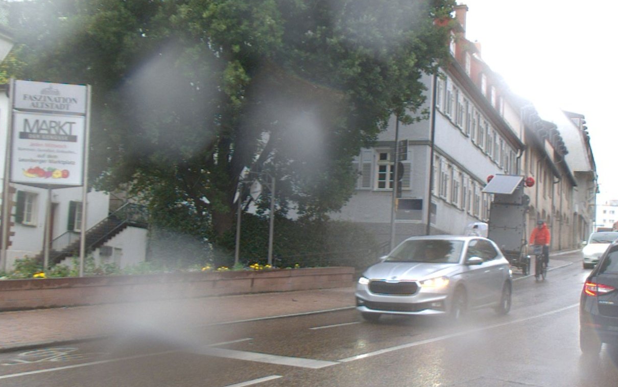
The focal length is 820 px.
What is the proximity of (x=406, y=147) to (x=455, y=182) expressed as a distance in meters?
6.62

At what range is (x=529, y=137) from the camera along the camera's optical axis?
51.3 meters

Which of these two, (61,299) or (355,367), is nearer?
(355,367)

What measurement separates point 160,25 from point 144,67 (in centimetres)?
137

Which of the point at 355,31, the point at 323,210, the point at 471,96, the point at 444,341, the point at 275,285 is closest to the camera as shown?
the point at 444,341

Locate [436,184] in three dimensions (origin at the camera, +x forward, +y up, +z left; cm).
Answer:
(3006, 29, -464)

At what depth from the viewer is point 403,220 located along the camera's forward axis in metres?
28.5

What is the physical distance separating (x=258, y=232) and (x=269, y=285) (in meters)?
5.51

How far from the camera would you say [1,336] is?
420 inches

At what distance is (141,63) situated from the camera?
20.5 m

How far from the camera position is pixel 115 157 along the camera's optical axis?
21.4m

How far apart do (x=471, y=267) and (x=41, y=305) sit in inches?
283

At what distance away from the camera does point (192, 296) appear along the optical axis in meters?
16.2

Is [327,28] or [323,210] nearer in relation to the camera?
[327,28]

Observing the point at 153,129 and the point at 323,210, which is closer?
the point at 153,129

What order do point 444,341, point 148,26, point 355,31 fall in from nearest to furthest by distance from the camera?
point 444,341
point 355,31
point 148,26

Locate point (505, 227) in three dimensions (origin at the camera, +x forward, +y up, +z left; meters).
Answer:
(30.79, -1.22, -7.38)

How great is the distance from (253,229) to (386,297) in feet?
33.5

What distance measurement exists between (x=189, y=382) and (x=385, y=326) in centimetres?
563

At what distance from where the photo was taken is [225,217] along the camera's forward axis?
23190 mm

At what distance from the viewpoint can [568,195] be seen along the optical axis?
7919 centimetres

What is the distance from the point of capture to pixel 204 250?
74.1 ft

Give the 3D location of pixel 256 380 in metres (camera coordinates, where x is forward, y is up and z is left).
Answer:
(8.02, -1.74, 0.51)
